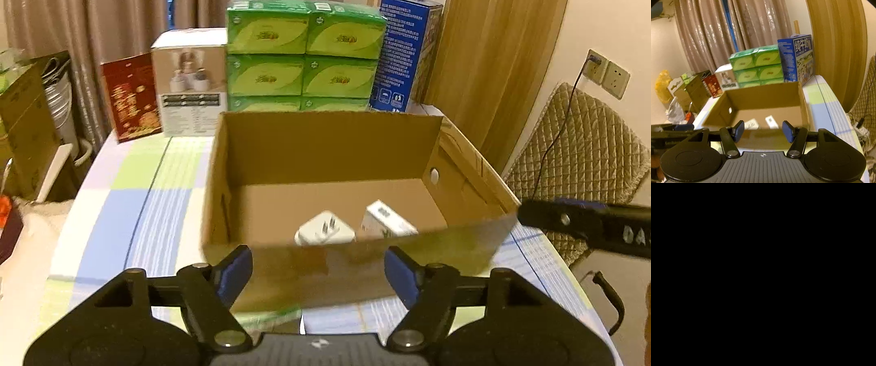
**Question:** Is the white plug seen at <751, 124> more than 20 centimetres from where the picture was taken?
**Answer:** yes

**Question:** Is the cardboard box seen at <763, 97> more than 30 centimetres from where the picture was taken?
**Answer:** yes

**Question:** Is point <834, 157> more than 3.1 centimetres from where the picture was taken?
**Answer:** yes

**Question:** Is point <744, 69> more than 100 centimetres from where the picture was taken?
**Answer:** no

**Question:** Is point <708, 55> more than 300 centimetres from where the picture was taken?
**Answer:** no

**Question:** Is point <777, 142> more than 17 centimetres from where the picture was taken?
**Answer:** yes

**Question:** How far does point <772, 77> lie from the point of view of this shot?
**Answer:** around 55.9 centimetres

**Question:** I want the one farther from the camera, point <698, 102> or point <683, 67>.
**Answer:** point <683, 67>

